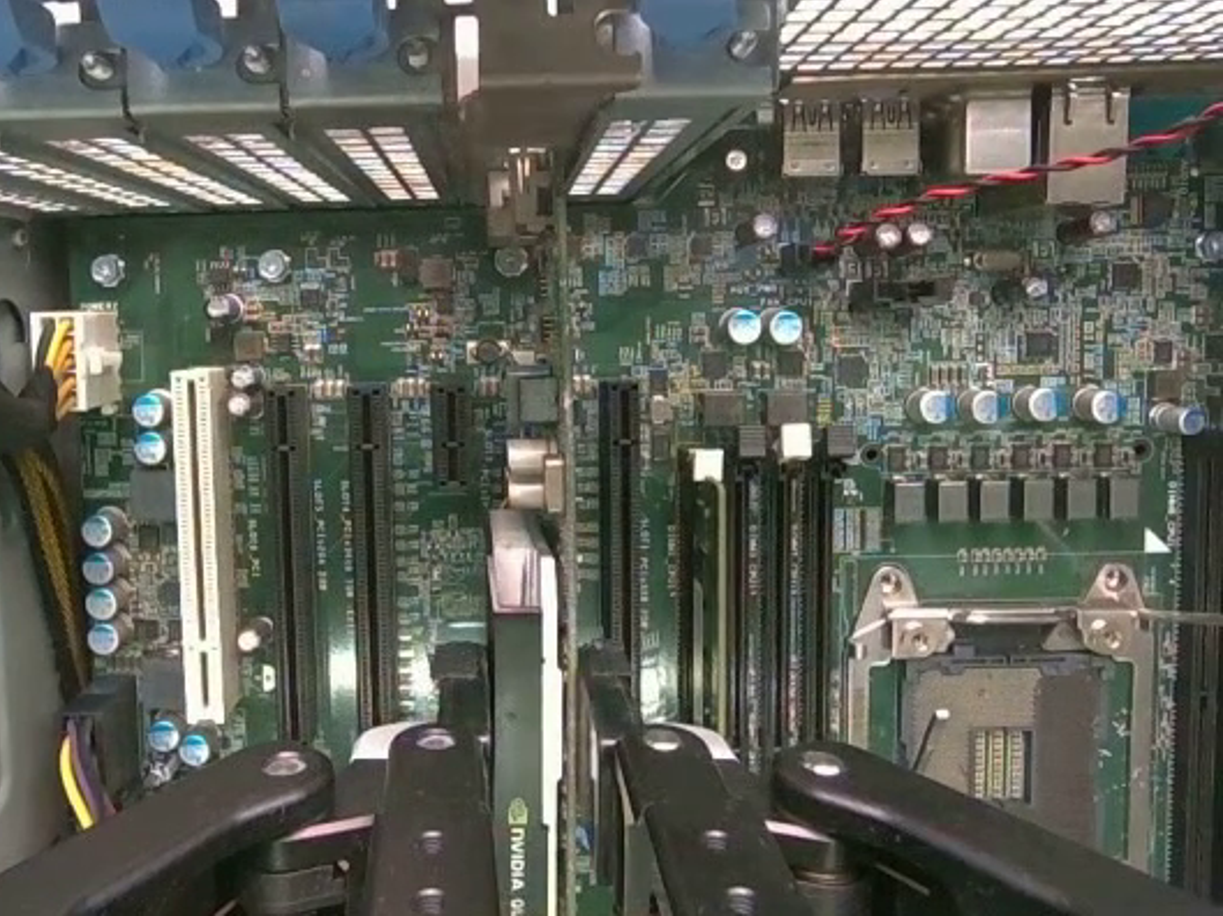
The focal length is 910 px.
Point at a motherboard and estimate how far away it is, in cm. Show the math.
Pixel: (877, 482)
Edges: (84, 455), (1185, 512)
Size in pixels = √((1185 − 84)² + (512 − 455)²) = 1102 px
Actual size ≈ 27.4 cm
Depth = focal length × actual size / size in pixels = 910 × 27.4 / 1102 = 22.6 cm
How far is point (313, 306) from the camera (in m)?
0.224
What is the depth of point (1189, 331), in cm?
22.0
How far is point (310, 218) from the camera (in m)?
0.223
